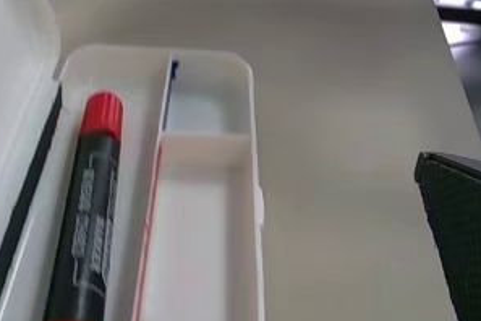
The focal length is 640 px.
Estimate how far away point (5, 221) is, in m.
0.213
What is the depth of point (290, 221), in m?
0.227
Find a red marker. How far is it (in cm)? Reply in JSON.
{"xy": [81, 227], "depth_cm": 21.3}
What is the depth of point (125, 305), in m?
0.197
